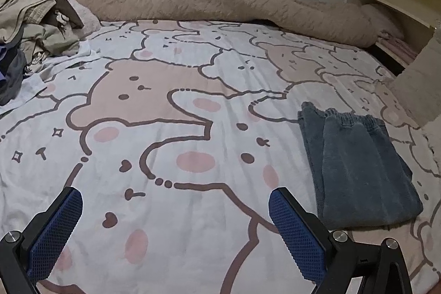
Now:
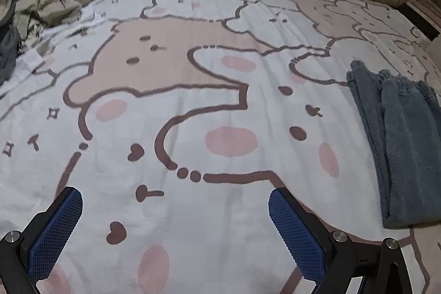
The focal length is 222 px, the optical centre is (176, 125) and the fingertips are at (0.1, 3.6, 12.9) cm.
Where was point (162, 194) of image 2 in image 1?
[144, 195]
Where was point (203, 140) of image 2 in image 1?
[175, 160]
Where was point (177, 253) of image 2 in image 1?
[153, 235]
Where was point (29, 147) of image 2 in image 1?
[37, 156]
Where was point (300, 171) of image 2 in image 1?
[246, 184]
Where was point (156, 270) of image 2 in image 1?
[138, 247]
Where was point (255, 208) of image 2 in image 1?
[210, 207]
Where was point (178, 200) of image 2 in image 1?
[155, 200]
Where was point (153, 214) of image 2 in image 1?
[137, 209]
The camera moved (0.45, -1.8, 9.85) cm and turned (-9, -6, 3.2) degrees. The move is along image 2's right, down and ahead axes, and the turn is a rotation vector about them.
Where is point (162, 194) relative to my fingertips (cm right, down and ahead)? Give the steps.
In image 1: (144, 195)
Lens distortion: small
Without the rotation = (144, 195) rotated by (9, 6, -3.2) degrees = (171, 159)
Shift in y = 159 − 194 = -35 px
Pixels from centre = 159 − 125 = 34 px
Depth = (focal length × move down − pixels from centre × move ahead) / shift = (222 × (-1.8) − 34 × 9.85) / (-35) = (-399.6 − 334.9) / (-35) = -734.5 / (-35) = 21.0 cm
Right of the camera ≈ -1.4 cm
Down from the camera ≈ 6.8 cm
Offset = (right, down, depth) − fingertips = (-1.4, 6.8, 21.0) − (0.1, 3.6, 12.9) = (-1.5, 3.2, 8.1) cm
Between the fingers? no
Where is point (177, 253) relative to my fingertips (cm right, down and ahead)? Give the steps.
In image 1: (153, 235)
Lens distortion: significant, but it mostly cancels in the depth
Without the rotation = (153, 235) rotated by (9, 6, -3.2) degrees = (182, 194)
Shift in y = 194 − 253 = -59 px
Pixels from centre = 194 − 125 = 69 px
Depth = (focal length × move down − pixels from centre × move ahead) / shift = (222 × (-1.8) − 69 × 9.85) / (-59) = (-399.6 − 679.65) / (-59) = -1079.25 / (-59) = 18.3 cm
Right of the camera ≈ 0.0 cm
Down from the camera ≈ 12.0 cm
Offset = (right, down, depth) − fingertips = (0.0, 12.0, 18.3) − (0.1, 3.6, 12.9) = (-0.1, 8.4, 5.4) cm
Between the fingers? no
